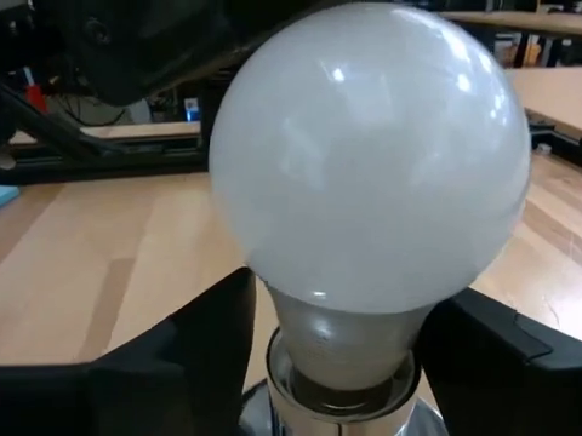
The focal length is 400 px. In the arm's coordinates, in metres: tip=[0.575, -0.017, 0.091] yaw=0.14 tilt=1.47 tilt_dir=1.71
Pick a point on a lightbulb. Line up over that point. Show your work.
Lightbulb: pixel (370, 159)
Where the gripper would land: below the image
Gap right in the image ≈ -0.001 m
Gap up in the image ≈ -0.038 m, ignoring height (the point only appears above the landing spot because of the viewpoint)
Image right, in the arm's axes = (cos(yaw), sin(yaw)) = (cos(0.14), sin(0.14)) = (0.990, 0.140)
Image up, in the arm's axes = (-sin(yaw), cos(yaw)) = (-0.140, 0.990)
Move = gap right × image right + gap up × image up = -0.001 × (0.990, 0.140) + (-0.038) × (-0.140, 0.990) = (0.004, -0.038) m
New position = tip + move = (0.575, -0.017) + (0.004, -0.038) = (0.579, -0.055) m
Length of the move = √(0.004² + (-0.038)²) = 0.038 m
Lined up already (within 0.02 m)? 0.038 ≥ 0.02, so no
